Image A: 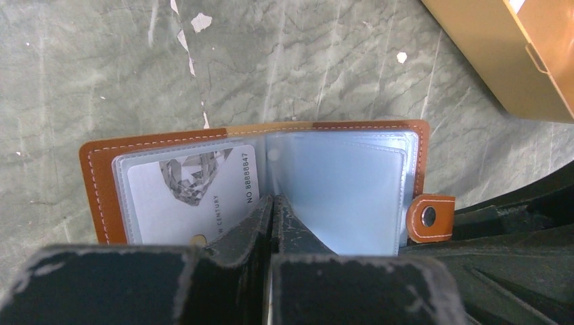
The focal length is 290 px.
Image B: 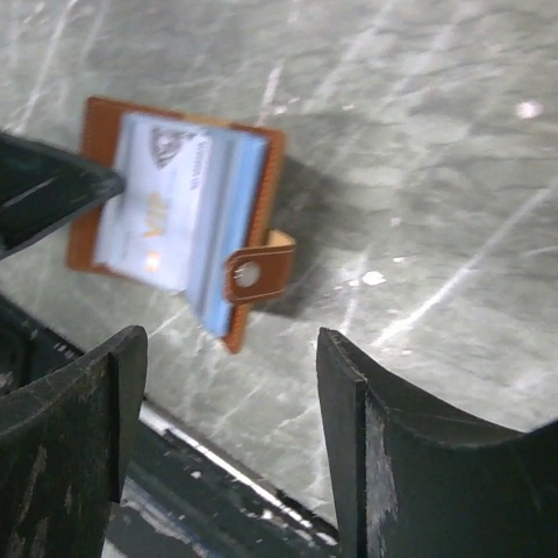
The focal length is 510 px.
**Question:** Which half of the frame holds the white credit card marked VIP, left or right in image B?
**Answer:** Left.

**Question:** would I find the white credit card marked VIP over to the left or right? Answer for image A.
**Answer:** Left.

